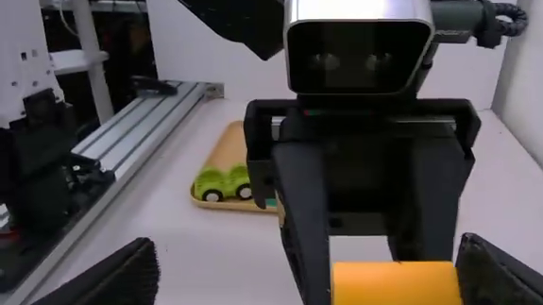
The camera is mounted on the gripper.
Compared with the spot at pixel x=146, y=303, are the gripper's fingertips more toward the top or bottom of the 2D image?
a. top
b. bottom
a.
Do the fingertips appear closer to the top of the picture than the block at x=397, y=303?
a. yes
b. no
a.
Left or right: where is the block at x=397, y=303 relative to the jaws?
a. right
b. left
a.
